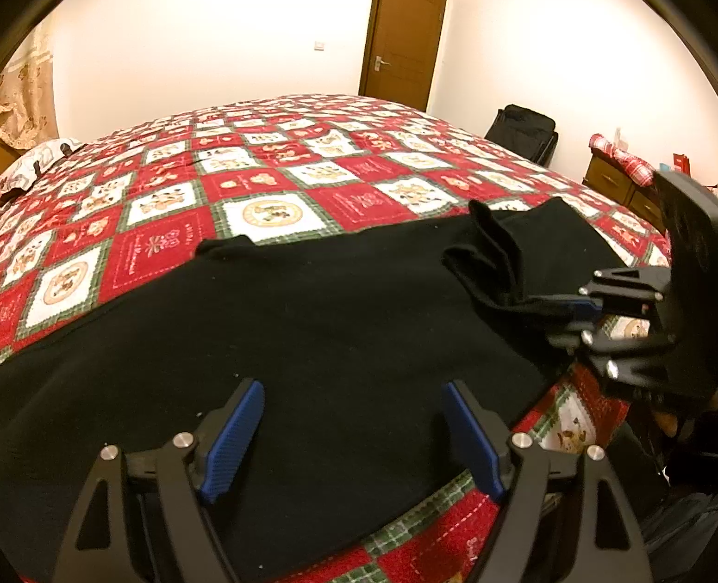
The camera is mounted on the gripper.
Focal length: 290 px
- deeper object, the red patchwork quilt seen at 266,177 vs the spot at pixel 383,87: The spot at pixel 383,87
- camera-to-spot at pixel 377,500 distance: 0.09 m
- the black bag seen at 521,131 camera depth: 1.78 m
